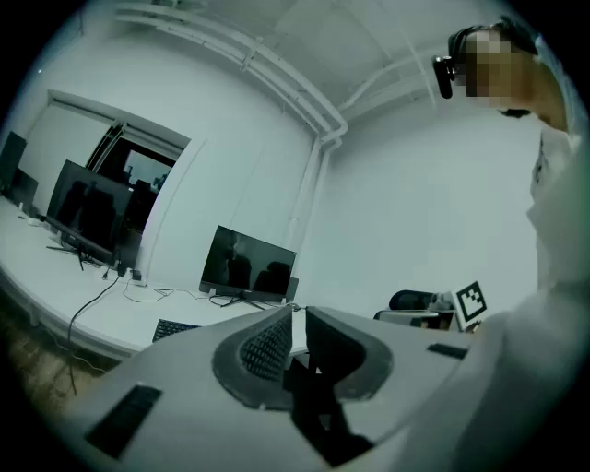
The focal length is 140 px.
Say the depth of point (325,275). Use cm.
I'd estimate 131.4cm.
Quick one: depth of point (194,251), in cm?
Looks like 84.0cm.
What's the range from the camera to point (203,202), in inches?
35.0in or so.
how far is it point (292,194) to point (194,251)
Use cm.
Around 104.9cm, point to point.
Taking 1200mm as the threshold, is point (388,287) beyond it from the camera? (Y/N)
N
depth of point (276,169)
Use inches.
51.2in.
